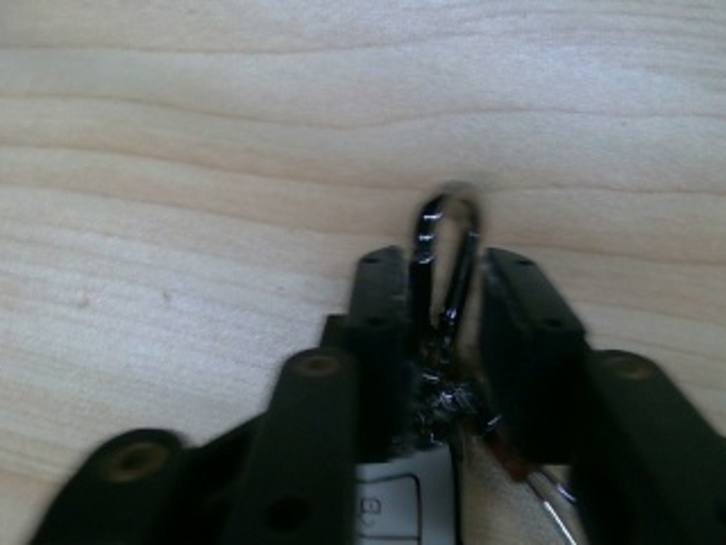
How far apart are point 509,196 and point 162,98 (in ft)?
0.257

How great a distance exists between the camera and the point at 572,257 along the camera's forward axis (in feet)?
0.345

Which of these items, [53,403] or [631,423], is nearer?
[631,423]

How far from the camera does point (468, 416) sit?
8.9 cm

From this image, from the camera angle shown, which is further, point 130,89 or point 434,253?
point 130,89

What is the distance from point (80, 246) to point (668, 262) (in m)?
0.131

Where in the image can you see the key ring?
[448, 244]

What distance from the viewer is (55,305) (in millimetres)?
118

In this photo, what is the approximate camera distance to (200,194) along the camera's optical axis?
0.366 feet

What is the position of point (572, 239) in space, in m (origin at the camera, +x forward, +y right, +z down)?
(0.105, 0.046, -0.007)

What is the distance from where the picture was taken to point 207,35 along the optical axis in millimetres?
108

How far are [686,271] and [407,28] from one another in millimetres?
80

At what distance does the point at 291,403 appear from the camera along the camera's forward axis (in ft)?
0.215

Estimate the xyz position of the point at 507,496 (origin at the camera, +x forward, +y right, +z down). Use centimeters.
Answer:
(9.9, 3.0, 4.6)

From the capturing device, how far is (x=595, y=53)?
0.327 feet

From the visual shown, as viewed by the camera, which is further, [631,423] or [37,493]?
[37,493]

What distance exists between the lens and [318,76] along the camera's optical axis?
10.6cm

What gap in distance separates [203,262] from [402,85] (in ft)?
0.192
